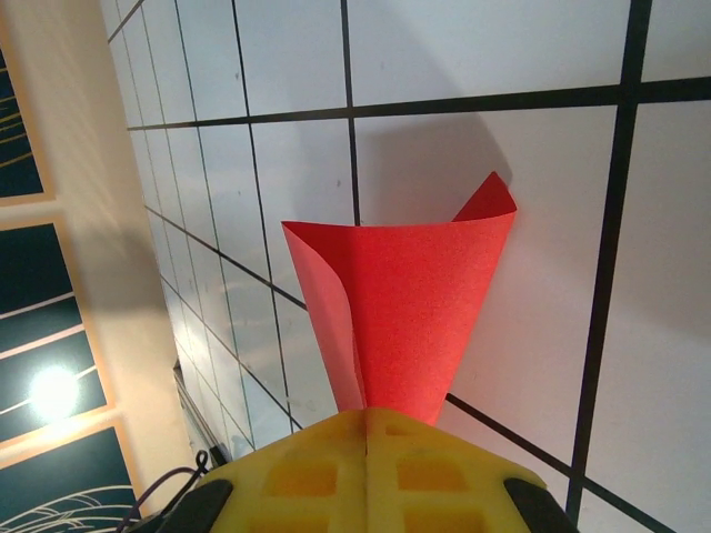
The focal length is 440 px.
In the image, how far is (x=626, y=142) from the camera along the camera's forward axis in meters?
0.091

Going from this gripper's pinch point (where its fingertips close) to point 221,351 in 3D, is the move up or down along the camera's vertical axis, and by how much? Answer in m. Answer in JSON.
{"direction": "down", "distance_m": 0.045}

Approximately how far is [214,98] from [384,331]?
22.8 centimetres

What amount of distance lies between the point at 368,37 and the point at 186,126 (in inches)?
9.64

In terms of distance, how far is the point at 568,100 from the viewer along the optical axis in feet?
0.323

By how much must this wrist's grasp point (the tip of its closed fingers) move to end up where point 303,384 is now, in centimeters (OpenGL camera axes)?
(-3.4, -3.7, -18.1)

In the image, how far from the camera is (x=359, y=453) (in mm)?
71

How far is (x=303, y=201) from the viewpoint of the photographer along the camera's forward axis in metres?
0.214

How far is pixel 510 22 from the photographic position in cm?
10.5

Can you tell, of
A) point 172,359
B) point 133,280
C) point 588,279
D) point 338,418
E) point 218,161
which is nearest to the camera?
point 338,418

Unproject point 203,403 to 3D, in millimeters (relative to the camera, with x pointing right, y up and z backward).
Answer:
(-208, -182, -601)

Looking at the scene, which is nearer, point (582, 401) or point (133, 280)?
point (582, 401)

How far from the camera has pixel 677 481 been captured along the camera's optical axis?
100 millimetres

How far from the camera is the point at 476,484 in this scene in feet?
0.204

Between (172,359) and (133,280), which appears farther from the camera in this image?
(172,359)

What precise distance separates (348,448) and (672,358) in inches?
2.89

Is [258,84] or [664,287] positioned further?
[258,84]

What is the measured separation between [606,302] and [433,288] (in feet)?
0.133

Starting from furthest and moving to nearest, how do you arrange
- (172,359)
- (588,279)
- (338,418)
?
(172,359), (588,279), (338,418)

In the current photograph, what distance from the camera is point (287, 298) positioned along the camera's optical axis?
0.858 ft

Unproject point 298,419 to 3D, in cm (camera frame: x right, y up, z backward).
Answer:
(-3.9, -10.1, -30.0)

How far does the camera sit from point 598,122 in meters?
0.094

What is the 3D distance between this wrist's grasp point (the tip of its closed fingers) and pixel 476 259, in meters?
0.051

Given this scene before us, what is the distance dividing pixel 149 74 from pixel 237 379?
293 millimetres

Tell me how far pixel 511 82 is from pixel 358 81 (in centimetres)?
6.5

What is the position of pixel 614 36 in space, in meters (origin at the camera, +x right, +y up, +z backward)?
(0.052, 0.047, -0.088)

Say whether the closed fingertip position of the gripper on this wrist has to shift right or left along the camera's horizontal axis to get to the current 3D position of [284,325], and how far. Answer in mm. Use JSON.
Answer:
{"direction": "left", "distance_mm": 46}
